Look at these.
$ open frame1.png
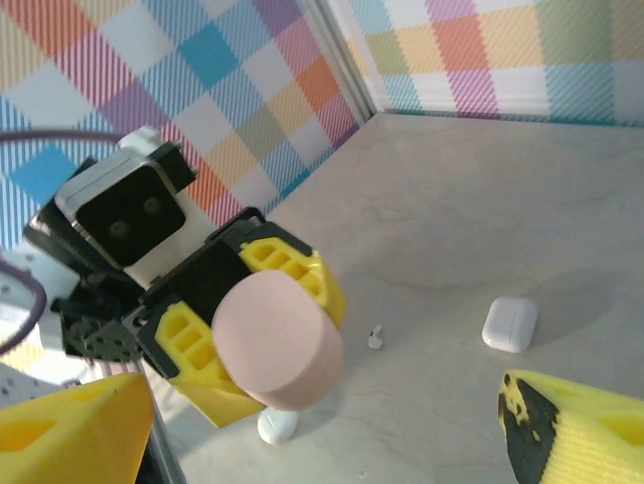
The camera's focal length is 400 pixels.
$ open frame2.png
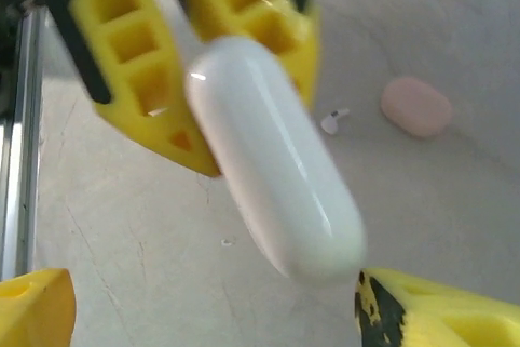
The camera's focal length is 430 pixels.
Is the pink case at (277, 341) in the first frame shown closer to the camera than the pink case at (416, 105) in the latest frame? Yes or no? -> yes
